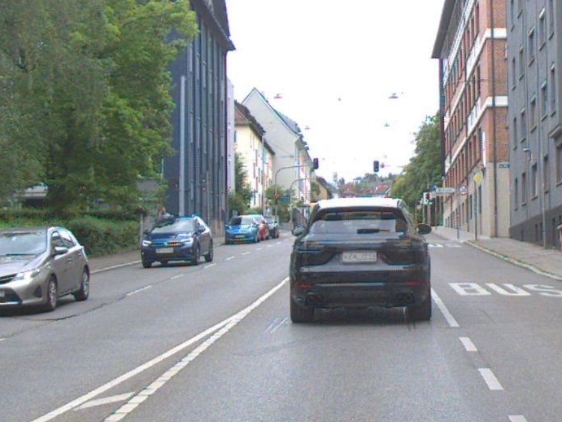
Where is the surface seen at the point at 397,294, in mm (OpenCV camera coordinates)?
(1517, 1035, 17114)

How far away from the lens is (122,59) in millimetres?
54018

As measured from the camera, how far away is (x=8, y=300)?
2360 cm

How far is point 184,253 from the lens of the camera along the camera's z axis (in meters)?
41.9

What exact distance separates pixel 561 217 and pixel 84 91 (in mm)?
16692

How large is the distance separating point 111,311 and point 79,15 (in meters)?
22.9

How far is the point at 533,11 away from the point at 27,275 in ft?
109

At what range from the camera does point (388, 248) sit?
17.2 metres

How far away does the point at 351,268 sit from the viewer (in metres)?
17.1

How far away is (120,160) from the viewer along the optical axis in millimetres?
54254

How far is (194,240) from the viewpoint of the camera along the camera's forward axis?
41.9 meters

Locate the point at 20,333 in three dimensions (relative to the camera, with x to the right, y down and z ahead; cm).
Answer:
(-383, 174, 2001)

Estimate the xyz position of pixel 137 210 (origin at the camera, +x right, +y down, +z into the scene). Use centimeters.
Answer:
(-644, -3, 6058)

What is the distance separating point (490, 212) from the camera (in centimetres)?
7314

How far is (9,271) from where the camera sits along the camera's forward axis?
23.6 m
